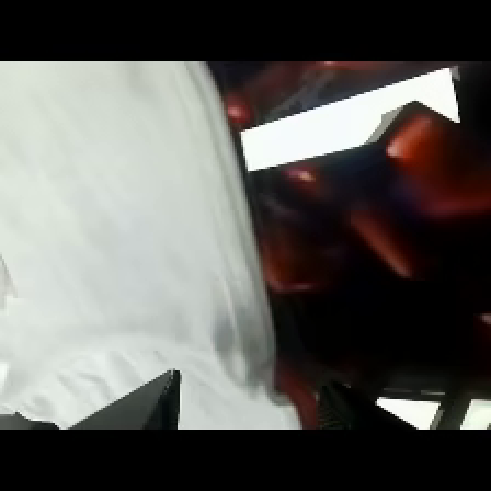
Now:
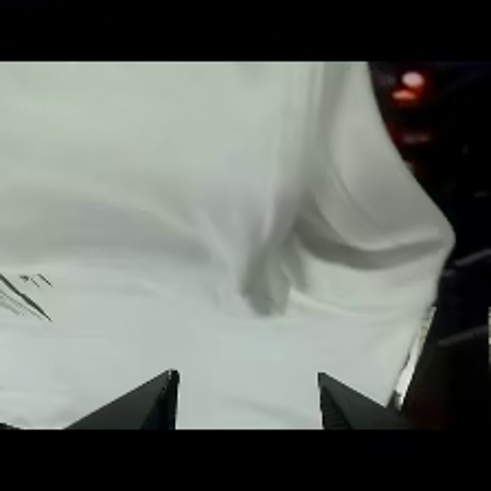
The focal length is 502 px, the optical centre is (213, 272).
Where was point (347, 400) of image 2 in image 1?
on the gripper
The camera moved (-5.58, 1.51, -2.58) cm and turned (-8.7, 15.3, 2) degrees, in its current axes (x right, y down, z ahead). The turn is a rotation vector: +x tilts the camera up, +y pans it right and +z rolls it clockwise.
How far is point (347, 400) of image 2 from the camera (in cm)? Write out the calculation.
Same point in image 1: it moves with the camera, so can't triangulate
Depth by eye ≈ 16.3 cm
